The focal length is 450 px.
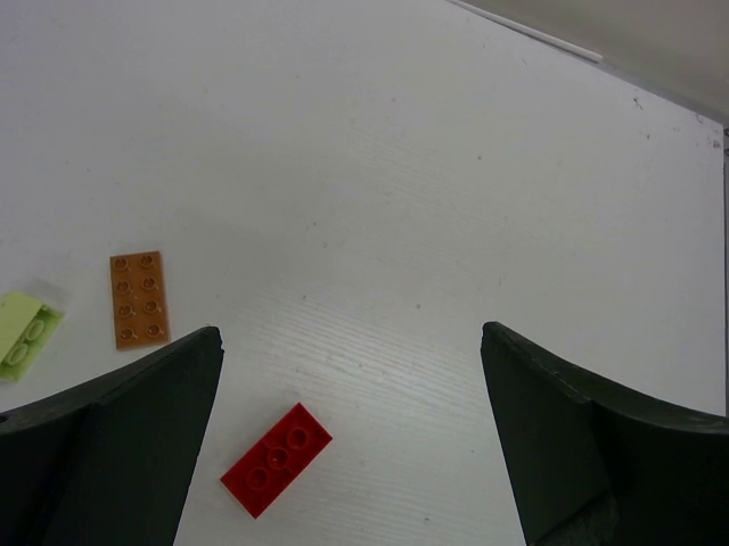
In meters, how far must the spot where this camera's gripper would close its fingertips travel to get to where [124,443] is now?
0.075

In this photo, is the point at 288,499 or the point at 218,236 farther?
the point at 218,236

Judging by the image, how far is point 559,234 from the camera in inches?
15.56

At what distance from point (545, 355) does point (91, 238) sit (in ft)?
1.013

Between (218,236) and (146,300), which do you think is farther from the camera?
(218,236)

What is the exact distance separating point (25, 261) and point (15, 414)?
270 millimetres

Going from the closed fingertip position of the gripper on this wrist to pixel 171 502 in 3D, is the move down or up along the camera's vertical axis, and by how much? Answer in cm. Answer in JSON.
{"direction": "down", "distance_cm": 3.7}

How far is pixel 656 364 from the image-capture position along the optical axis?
14.80 inches

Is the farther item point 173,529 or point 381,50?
point 381,50

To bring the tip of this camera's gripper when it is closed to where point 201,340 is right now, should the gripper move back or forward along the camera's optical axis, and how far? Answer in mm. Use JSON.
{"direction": "back", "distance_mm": 18}

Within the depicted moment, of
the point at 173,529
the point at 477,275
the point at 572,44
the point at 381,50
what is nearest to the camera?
the point at 173,529

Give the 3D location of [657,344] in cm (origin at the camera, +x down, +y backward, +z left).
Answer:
(5.8, -38.3, -25.0)

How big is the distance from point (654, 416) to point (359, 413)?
256mm

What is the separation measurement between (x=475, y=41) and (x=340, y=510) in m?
0.436

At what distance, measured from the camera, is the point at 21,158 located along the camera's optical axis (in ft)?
1.027

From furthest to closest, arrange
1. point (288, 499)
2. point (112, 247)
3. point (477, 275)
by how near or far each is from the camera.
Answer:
point (477, 275), point (112, 247), point (288, 499)

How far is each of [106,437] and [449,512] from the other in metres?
0.276

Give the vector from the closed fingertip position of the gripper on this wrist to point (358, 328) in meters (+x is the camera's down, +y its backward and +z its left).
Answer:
(0.019, -0.180, 0.001)

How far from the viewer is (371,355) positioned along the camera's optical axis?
12.80 inches

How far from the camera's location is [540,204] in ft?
1.315

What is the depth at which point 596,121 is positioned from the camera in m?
0.449

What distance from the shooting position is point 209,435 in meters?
0.286

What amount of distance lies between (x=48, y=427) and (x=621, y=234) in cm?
44.8

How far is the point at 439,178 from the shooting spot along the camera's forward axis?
385 mm

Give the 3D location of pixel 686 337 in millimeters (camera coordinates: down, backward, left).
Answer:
(54, -392, -281)

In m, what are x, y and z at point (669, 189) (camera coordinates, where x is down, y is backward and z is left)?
(-0.087, -0.443, -0.301)

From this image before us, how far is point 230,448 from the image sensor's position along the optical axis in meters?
0.286
